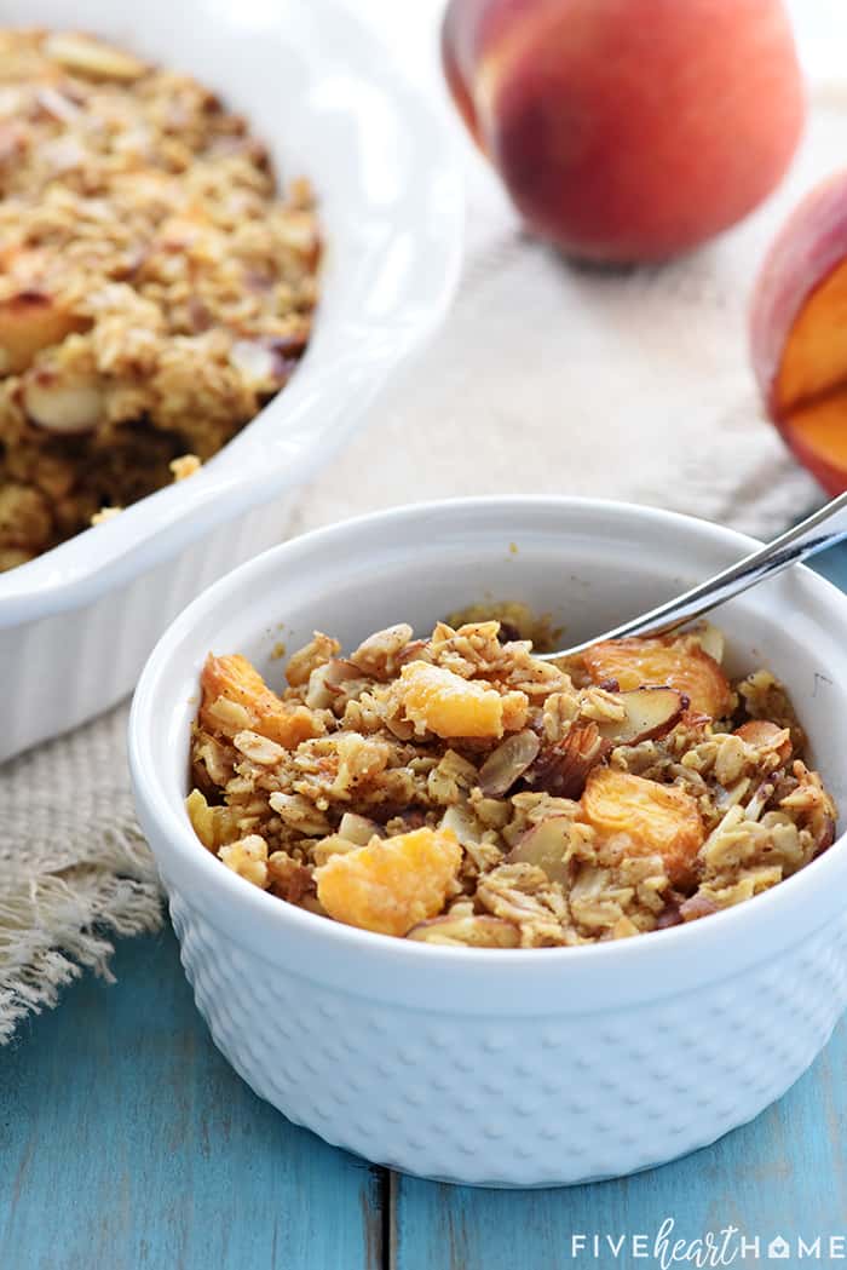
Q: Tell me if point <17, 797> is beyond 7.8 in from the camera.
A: yes
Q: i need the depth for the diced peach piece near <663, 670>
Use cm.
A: 41.4 cm
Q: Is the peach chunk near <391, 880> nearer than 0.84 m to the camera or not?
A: yes
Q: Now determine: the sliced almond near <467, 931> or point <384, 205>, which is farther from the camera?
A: point <384, 205>
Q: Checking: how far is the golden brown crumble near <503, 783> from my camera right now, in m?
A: 0.389 m
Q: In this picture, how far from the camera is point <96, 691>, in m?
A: 0.479 m
